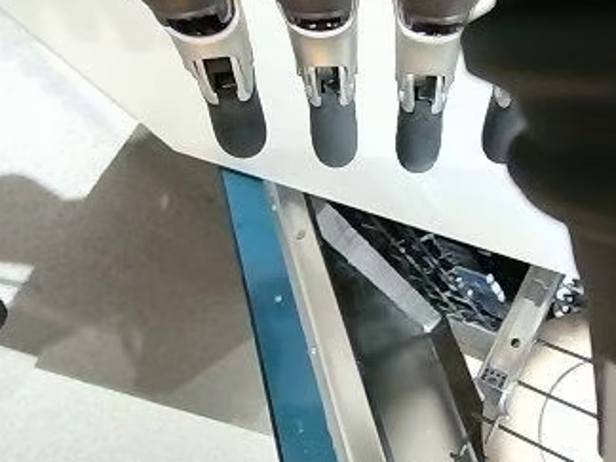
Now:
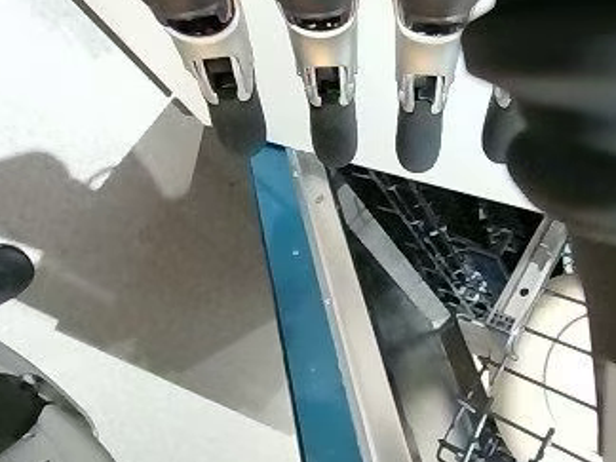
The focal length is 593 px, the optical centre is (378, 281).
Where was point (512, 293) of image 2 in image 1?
[503, 344]
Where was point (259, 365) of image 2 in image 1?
[247, 378]
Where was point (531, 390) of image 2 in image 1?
[527, 450]
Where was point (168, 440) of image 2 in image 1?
[161, 459]
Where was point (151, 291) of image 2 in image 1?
[132, 318]
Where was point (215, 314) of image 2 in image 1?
[201, 332]
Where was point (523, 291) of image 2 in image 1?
[515, 342]
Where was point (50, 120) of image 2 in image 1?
[10, 156]
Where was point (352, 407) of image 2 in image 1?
out of view
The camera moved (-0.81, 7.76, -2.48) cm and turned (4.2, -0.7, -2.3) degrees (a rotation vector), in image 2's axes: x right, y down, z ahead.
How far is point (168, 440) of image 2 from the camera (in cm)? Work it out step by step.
Match in image 1: (161, 459)
Lens distortion: small
Corrected for the turn = (161, 459) rotated by (-4.2, 0.7, 2.3) degrees = (156, 498)
Disparity in y = 498 − 440 = 58 px
Pixels from centre = 498 − 281 = 217 px
Depth = (focal length × move down − pixels from centre × move ahead) ÷ disparity = (593 × 7.76 − 217 × (-2.48)) ÷ 58 = (4601.68 − (-538.16)) ÷ 58 = 5139.84 ÷ 58 = 88.6 cm
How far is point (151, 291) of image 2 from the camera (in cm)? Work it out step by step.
Match in image 1: (132, 318)
Lens distortion: small
Corrected for the turn = (132, 318) rotated by (-4.2, 0.7, 2.3) degrees = (137, 352)
Disparity in y = 352 − 291 = 61 px
Pixels from centre = 352 − 281 = 71 px
Depth = (focal length × move down − pixels from centre × move ahead) ÷ disparity = (593 × 7.76 − 71 × (-2.48)) ÷ 61 = (4601.68 − (-176.08)) ÷ 61 = 4777.76 ÷ 61 = 78.3 cm
